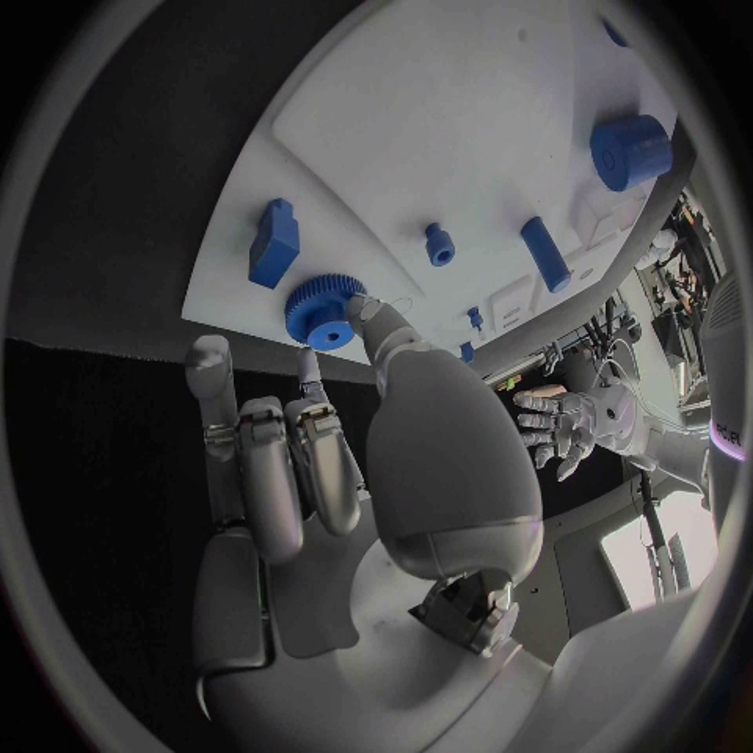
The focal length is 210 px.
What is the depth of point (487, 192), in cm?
7.7
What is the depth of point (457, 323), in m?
0.240
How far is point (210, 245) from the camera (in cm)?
7.8
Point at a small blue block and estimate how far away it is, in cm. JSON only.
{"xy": [272, 242], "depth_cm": 6.5}
